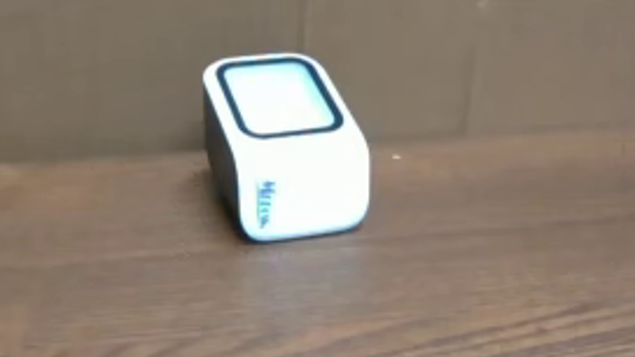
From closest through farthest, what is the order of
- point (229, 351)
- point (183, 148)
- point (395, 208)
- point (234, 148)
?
1. point (229, 351)
2. point (234, 148)
3. point (395, 208)
4. point (183, 148)

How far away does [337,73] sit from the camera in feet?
2.097

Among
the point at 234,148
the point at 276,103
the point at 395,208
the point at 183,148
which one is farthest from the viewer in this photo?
the point at 183,148

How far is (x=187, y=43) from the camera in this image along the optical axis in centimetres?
60.0

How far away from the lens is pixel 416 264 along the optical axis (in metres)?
0.481

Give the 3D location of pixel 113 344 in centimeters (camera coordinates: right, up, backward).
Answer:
(-10.9, -8.8, -38.7)

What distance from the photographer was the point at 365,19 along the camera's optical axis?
2.055 feet

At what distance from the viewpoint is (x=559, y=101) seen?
0.701m

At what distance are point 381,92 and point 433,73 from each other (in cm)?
4.5

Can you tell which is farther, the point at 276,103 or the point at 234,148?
the point at 276,103

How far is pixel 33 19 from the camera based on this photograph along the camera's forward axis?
564 millimetres

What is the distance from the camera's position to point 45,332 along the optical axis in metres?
0.391

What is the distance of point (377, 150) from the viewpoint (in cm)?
64.3

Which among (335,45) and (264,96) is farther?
(335,45)

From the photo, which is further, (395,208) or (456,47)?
(456,47)

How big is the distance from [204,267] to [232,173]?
0.065 metres

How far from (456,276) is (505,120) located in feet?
0.852

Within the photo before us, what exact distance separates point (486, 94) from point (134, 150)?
30.3 cm

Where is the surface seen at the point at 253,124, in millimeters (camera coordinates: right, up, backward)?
(-43, 34, -495)

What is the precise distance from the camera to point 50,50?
22.71 inches

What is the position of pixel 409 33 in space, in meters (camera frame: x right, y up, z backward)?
(0.071, 0.115, -0.640)

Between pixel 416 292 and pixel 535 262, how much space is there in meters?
0.088

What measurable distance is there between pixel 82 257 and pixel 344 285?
165mm
